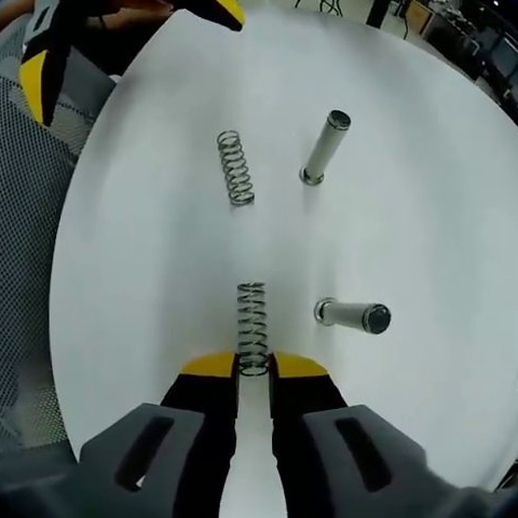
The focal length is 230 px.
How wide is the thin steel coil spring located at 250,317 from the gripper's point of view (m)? 0.016 m
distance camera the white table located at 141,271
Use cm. 13.2 cm
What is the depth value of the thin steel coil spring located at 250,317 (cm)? 12.6 cm
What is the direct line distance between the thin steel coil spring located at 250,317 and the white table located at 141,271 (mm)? 72 mm
